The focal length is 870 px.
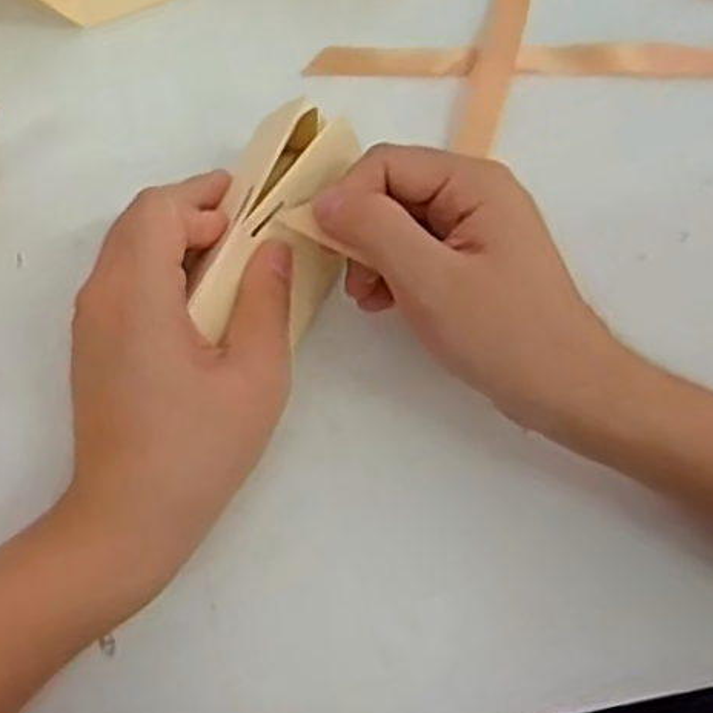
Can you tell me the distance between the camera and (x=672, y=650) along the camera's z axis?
40.7cm

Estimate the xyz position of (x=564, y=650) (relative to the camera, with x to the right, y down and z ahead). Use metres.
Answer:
(0.080, 0.116, 0.404)

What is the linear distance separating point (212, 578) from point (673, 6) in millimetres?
430

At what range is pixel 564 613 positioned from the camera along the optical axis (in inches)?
16.00

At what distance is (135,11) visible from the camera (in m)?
0.472

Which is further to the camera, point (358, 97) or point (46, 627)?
point (358, 97)

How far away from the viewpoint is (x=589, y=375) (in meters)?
0.344

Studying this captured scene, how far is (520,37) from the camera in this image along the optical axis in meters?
0.514

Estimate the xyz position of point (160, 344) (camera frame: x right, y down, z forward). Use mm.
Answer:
(-72, -4, 316)

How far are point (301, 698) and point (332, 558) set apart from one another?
5.4 centimetres

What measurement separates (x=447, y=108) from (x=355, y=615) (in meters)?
0.262

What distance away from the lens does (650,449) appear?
0.348 meters

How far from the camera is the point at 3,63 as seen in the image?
1.474 feet

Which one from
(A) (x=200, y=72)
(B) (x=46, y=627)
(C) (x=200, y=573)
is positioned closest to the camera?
(B) (x=46, y=627)

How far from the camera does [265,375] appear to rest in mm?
346

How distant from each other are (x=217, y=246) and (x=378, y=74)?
0.599 feet

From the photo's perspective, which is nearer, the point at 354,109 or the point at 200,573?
the point at 200,573

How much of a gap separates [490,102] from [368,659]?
0.943ft

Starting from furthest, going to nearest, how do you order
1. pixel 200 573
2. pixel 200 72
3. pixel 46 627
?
pixel 200 72
pixel 200 573
pixel 46 627

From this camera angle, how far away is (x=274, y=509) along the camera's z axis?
1.274 feet

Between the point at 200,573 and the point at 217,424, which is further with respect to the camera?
the point at 200,573

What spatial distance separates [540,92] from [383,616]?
28.7 centimetres

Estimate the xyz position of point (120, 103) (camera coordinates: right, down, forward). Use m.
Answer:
(-0.128, -0.137, 0.449)
